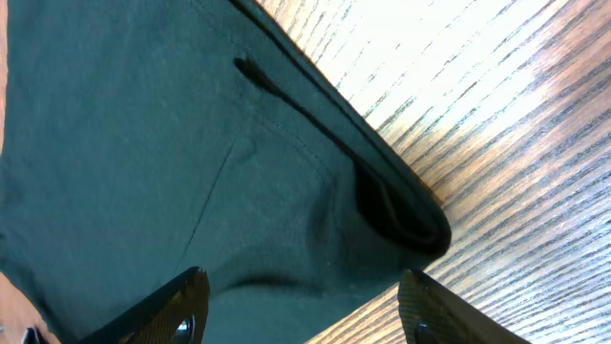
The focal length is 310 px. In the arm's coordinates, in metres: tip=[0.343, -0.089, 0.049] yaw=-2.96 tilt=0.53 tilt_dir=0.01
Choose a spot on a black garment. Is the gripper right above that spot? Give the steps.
Black garment: pixel (194, 157)
Spot straight below the gripper: (364, 212)
Error right in the image ≈ -0.114 m
Error up in the image ≈ 0.006 m
Image right, in the arm's axes = (cos(yaw), sin(yaw)) = (cos(-2.96), sin(-2.96)) = (-0.984, -0.181)
Image up, in the arm's axes = (-sin(yaw), cos(yaw)) = (0.181, -0.984)
Move = error right × image right + error up × image up = -0.114 × (-0.984, -0.181) + 0.006 × (0.181, -0.984) = (0.113, 0.015) m
Goal = tip + move = (0.343, -0.089) + (0.113, 0.015) = (0.456, -0.074) m
Distance to move = √(0.113² + 0.015²) = 0.114 m
Lined up (within 0.02 m)? 0.114 ≥ 0.02, so no
